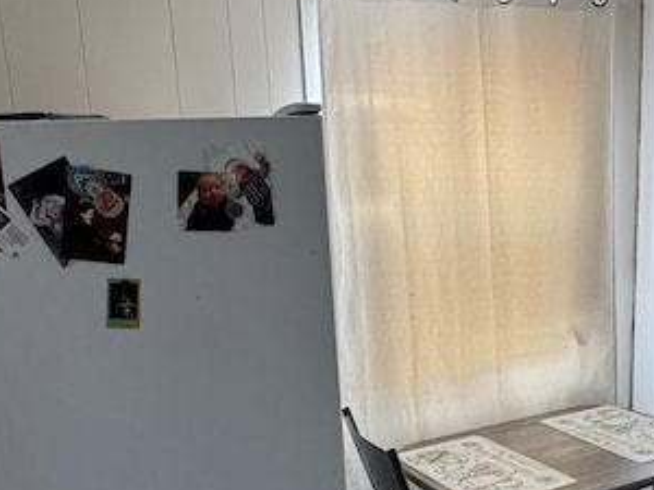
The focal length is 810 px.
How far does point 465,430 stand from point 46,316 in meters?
1.58

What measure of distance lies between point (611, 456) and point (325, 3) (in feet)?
4.86

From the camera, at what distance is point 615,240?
2827 mm

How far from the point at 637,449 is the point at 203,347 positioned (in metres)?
1.41

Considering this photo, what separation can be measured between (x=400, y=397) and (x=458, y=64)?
102 centimetres

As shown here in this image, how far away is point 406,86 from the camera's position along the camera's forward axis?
242cm

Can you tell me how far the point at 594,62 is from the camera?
267cm

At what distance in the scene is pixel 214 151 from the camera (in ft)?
4.73

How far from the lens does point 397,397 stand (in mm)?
2464

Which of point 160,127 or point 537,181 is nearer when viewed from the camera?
point 160,127

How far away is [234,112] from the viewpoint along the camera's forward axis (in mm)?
2294

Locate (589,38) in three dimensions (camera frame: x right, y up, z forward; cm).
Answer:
(85, 66, 266)

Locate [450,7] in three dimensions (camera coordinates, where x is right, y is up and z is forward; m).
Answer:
(0.37, 0.68, 2.46)

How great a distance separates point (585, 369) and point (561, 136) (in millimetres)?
802

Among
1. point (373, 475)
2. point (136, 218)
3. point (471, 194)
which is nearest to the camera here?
point (136, 218)

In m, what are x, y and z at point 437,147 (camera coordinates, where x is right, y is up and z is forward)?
(0.33, 0.29, 2.47)

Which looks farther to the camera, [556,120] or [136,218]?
[556,120]

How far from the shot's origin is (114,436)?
140 centimetres

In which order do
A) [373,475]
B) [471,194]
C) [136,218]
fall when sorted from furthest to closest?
[471,194]
[373,475]
[136,218]

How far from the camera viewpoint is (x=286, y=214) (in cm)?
150

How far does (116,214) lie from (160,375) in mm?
282

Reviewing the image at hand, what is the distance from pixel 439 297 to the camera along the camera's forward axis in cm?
251

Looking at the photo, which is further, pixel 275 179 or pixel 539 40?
pixel 539 40
